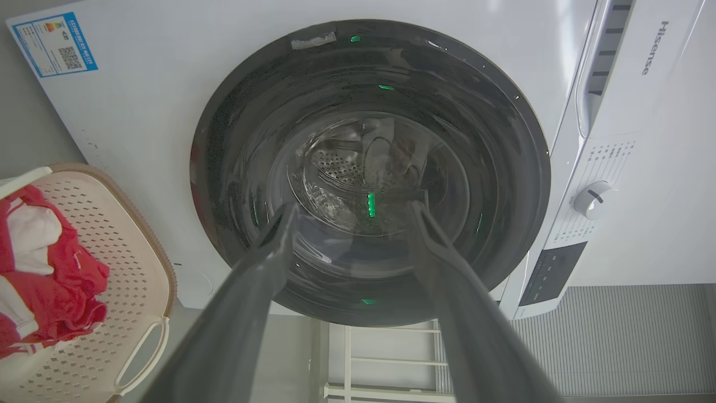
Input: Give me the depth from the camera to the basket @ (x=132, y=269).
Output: approx. 45.9 cm
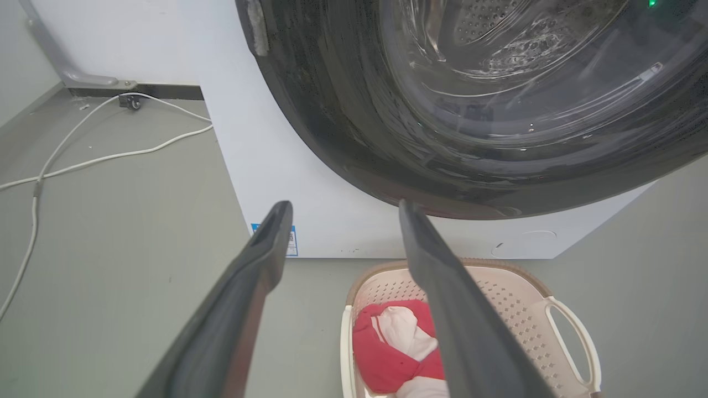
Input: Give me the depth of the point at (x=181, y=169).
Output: approx. 71.3 cm
